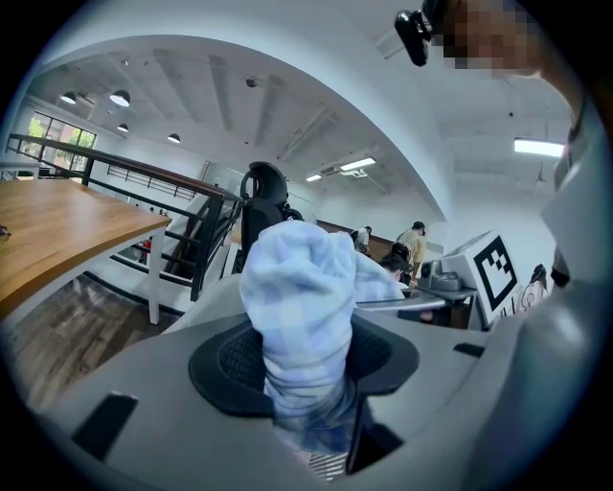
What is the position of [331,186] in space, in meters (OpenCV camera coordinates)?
(1.178, -2.366, 5.946)

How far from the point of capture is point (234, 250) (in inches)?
33.61

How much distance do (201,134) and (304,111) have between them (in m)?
4.318

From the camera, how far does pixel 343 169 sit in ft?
11.347

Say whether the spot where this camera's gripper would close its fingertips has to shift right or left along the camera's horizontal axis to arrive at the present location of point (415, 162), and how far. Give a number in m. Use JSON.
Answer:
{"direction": "right", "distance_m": 1.288}

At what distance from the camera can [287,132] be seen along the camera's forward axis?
3606 millimetres

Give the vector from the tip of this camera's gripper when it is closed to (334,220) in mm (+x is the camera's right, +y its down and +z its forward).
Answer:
(1134, -860, 5249)

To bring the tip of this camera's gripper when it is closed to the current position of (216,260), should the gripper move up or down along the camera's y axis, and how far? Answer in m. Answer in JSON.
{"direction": "down", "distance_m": 0.199}

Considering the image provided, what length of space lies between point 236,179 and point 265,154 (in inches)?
61.73

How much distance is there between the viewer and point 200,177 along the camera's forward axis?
452.7 cm

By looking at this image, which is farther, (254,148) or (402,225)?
(254,148)

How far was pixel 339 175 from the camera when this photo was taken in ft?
16.205

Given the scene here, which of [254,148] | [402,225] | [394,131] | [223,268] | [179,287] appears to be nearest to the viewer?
[179,287]

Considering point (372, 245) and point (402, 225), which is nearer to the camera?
point (402, 225)

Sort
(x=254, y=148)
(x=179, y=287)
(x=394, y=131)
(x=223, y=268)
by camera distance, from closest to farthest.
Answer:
(x=179, y=287) → (x=394, y=131) → (x=223, y=268) → (x=254, y=148)

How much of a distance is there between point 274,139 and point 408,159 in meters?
4.427

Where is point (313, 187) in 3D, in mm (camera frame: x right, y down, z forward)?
(405, -2386, 6158)

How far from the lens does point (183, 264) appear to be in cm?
86.2

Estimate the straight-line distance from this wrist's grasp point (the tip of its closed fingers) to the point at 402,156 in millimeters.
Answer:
1836

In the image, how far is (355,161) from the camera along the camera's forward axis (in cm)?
293.4

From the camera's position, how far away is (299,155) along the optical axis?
4763mm

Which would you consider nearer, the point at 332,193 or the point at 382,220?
the point at 382,220

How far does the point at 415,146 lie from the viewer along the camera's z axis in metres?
1.276

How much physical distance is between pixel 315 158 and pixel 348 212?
217.1 cm

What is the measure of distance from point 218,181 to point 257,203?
603.7cm

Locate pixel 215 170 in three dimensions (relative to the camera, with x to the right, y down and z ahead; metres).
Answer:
(-3.556, -2.833, 4.881)

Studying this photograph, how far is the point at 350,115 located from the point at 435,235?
8.972 feet
